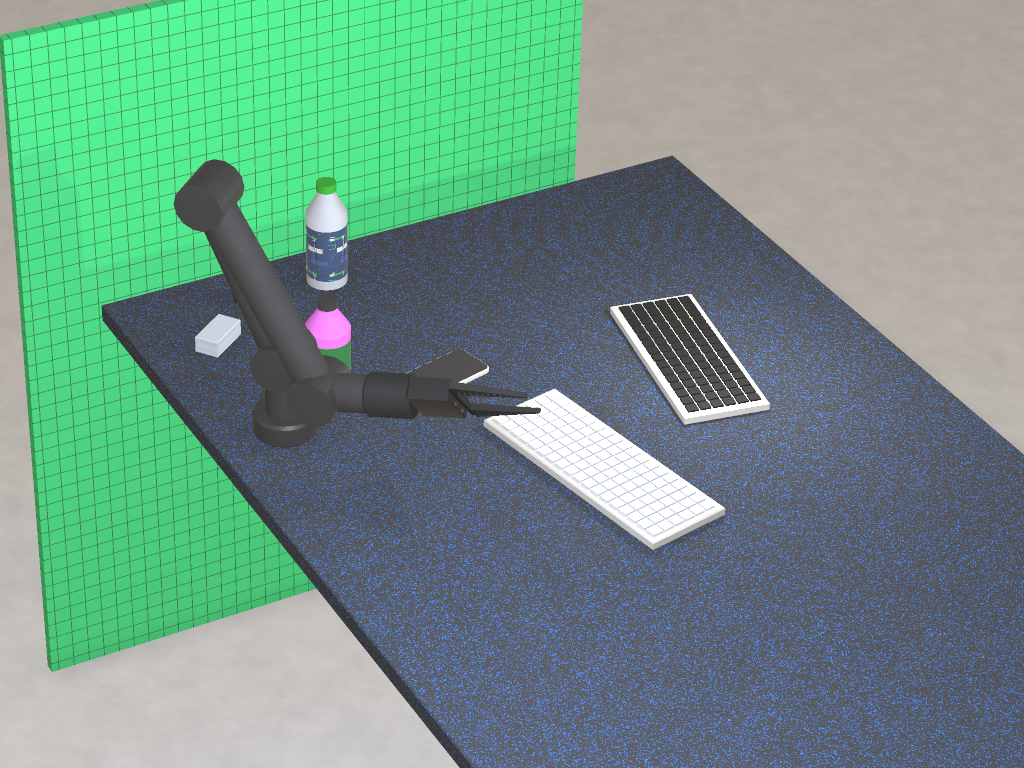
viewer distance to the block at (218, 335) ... 4.3 m
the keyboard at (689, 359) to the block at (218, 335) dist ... 0.7 m
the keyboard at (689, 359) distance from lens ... 4.3 m
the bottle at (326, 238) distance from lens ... 4.4 m
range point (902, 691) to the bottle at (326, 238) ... 1.2 m
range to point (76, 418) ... 4.9 m
